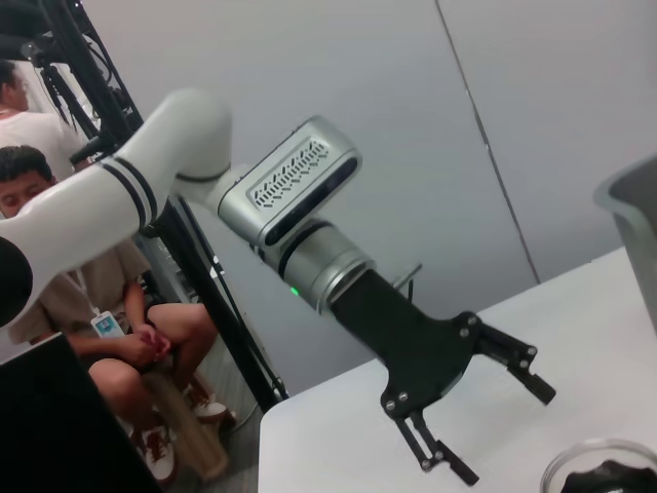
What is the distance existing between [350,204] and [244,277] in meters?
0.183

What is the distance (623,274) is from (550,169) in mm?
184

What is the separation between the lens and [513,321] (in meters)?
0.686

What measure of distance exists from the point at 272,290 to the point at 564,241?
15.78 inches

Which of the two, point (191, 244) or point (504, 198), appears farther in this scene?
point (191, 244)

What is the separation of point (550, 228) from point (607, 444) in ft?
1.334

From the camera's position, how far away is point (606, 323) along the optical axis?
61.1cm

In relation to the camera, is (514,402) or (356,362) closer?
(514,402)

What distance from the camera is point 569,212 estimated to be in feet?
2.695

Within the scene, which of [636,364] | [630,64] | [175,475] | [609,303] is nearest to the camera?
[636,364]

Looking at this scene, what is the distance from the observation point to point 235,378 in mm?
2769

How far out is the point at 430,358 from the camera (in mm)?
428

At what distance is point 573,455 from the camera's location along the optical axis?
474mm

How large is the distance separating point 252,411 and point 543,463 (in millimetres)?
2080

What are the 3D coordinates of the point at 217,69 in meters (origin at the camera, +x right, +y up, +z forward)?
(-0.146, 0.223, 0.773)

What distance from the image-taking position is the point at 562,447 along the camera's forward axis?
49.0cm

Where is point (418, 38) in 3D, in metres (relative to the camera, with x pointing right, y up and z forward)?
(0.101, 0.256, 0.756)

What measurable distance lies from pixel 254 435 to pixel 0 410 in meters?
1.778

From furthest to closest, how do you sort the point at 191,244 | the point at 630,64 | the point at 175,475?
the point at 175,475 → the point at 191,244 → the point at 630,64

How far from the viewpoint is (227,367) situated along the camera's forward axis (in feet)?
9.609

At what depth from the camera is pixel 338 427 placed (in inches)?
25.56

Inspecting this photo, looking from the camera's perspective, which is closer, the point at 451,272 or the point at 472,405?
the point at 472,405

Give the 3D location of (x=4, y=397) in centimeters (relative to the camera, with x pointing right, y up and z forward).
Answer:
(-31.5, -14.1, 59.9)
